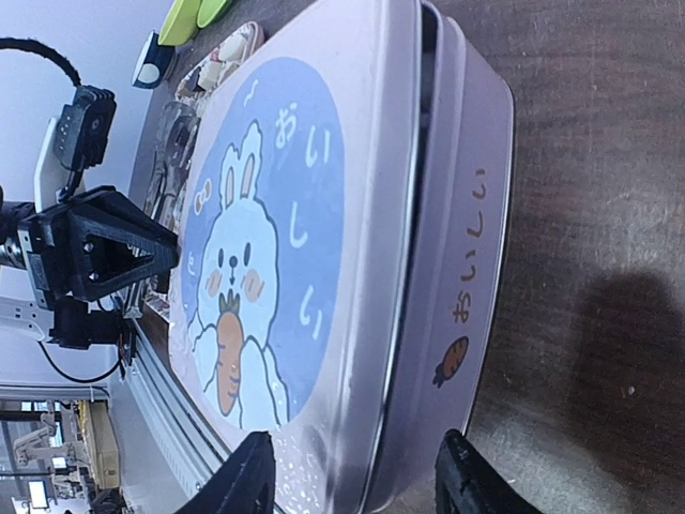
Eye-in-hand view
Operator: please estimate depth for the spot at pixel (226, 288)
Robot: 15.3 centimeters
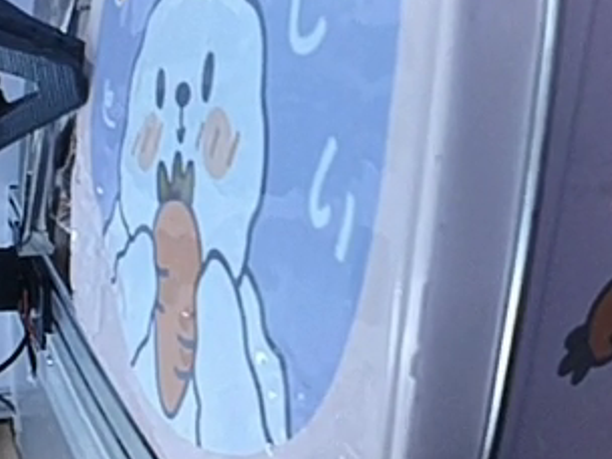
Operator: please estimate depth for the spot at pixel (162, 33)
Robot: 14.8 centimeters
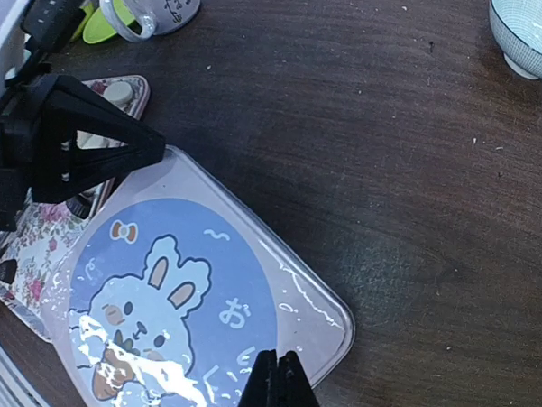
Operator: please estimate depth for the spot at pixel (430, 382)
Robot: 16.6 centimeters
